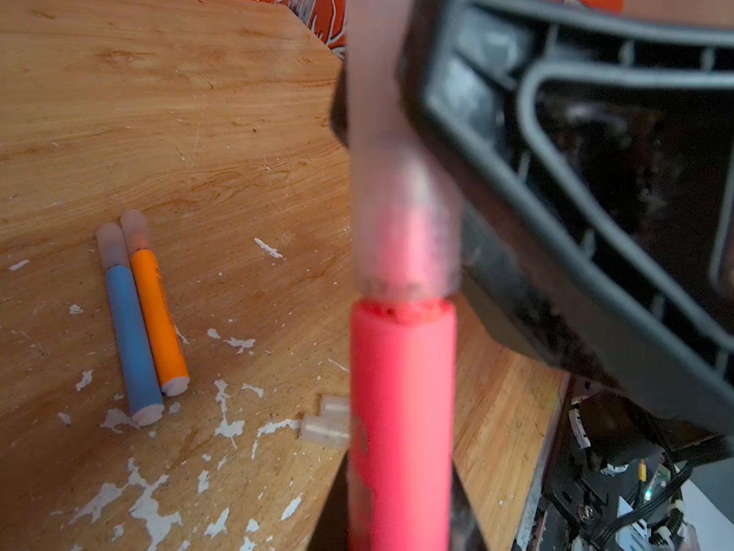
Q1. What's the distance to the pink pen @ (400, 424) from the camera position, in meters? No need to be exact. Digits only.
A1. 0.05

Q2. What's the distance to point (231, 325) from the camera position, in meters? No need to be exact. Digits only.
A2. 0.28

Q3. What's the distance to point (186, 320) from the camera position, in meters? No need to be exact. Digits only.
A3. 0.27

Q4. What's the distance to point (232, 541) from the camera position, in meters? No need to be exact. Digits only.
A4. 0.21

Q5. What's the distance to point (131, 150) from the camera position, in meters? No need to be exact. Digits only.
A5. 0.33

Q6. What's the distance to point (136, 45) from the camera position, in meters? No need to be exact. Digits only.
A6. 0.41

